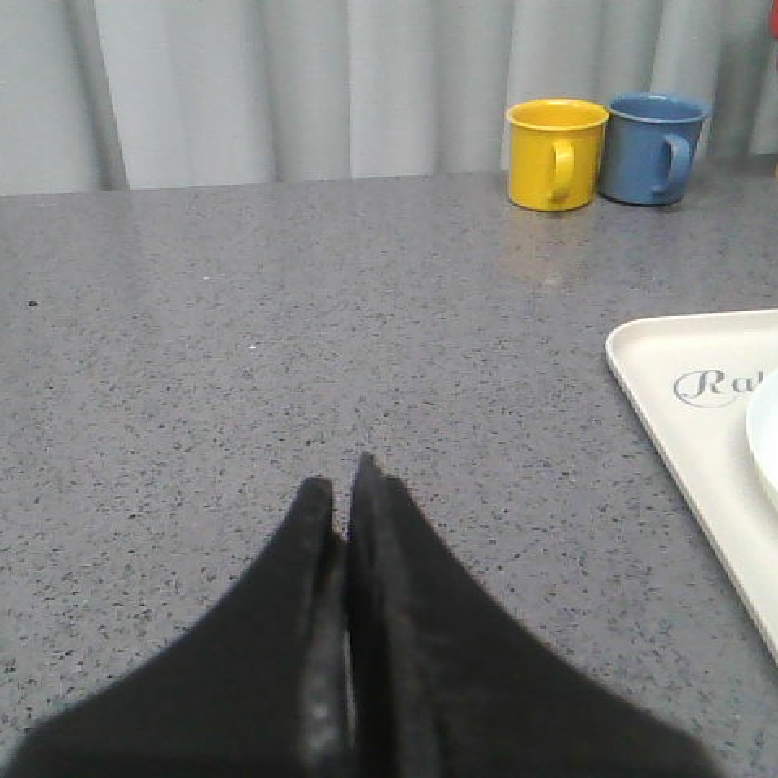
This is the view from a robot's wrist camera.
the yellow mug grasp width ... 7 cm
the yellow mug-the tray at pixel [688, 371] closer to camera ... the tray
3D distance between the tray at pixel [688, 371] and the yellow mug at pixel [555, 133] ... 24 cm
